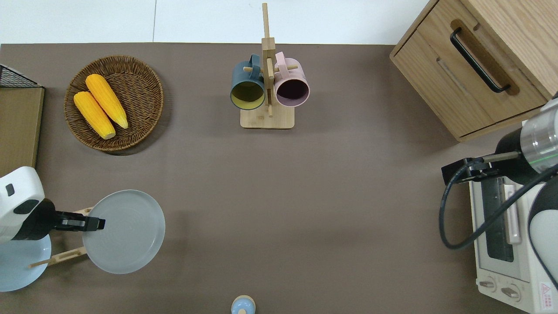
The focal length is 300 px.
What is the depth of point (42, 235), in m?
0.516
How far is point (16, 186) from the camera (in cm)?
45.8
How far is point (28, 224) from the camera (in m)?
0.488
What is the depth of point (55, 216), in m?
0.527
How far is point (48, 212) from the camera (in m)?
0.517
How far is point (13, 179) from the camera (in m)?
0.464
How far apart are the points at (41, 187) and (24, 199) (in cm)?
2.6
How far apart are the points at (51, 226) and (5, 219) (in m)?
0.082
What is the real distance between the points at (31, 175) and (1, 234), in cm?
9.4
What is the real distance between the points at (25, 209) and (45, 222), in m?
0.062
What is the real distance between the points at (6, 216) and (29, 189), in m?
0.048
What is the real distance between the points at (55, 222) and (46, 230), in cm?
1.7
